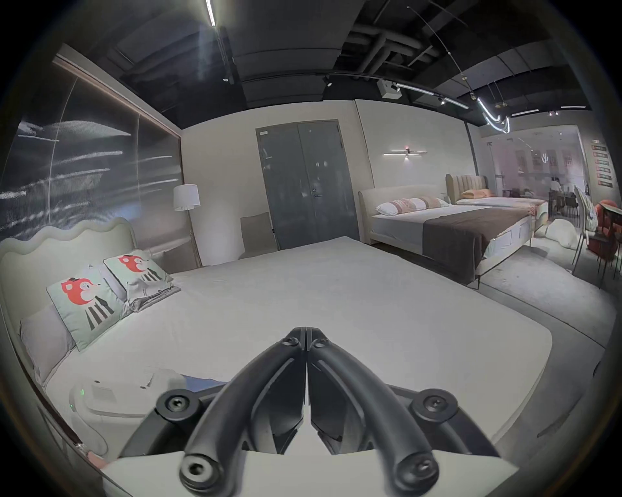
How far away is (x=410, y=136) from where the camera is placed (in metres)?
2.961

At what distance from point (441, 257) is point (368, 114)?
2962mm

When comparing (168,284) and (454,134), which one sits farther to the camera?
(454,134)

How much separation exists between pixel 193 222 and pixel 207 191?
0.570m

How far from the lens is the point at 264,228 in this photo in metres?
2.165

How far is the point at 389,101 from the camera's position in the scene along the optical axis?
2.800 m

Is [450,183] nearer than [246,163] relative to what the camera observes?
No

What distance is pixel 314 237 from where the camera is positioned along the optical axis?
3.106 m

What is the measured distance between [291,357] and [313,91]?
11.396ft

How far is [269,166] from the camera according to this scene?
275.4 centimetres

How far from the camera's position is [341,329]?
413 mm

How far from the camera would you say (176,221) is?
7.187 ft

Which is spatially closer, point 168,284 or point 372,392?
point 372,392

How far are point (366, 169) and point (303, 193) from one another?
123.2 cm

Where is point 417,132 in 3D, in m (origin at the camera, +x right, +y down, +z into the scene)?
(2.254, -2.484, 2.964)

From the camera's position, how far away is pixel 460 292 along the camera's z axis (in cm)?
41.4

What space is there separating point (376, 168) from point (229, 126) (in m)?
2.704

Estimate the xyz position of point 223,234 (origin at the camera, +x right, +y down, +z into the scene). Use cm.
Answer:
(-143.1, -24.7, 279.4)

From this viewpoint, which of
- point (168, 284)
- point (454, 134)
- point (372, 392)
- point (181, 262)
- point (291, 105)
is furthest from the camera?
point (454, 134)

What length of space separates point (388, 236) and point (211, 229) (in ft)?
8.998

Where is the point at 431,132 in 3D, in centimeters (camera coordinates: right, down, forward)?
(270.9, -262.6, 300.5)

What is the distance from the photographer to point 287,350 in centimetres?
8.1

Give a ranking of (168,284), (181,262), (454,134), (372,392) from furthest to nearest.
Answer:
(454,134), (181,262), (168,284), (372,392)
